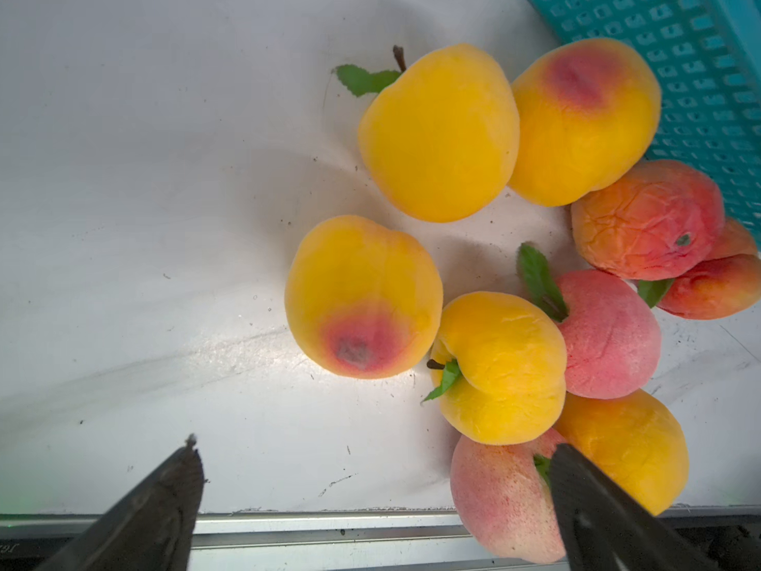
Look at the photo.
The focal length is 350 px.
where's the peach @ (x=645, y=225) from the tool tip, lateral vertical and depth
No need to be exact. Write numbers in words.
right: six inches, up: one inch, forward: four inches

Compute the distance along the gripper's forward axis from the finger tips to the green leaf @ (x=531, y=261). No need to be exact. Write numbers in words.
six inches

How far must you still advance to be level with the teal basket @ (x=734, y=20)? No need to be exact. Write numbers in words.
three inches

